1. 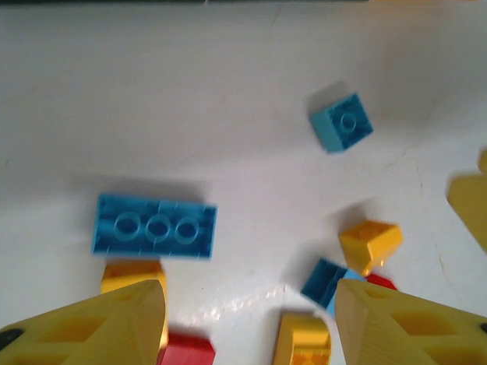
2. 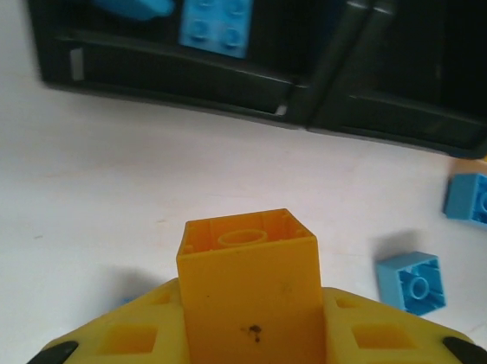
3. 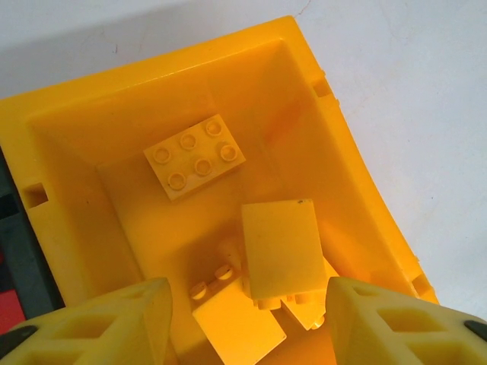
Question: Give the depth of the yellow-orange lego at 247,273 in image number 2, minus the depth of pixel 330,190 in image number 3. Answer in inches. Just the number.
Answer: -2.4

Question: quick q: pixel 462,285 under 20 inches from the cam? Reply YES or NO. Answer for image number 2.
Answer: YES.

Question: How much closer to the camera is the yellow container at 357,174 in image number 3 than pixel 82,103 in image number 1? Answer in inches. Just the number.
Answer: 2.2

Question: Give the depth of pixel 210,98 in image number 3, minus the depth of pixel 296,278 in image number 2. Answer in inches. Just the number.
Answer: 2.8

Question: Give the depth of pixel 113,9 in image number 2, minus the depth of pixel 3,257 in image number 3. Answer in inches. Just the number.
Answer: 2.6

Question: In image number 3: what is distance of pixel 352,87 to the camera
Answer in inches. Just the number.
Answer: 8.4

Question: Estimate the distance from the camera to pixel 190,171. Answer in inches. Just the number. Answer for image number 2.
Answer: 7.3

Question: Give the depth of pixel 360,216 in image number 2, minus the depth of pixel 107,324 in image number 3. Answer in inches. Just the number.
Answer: 5.5

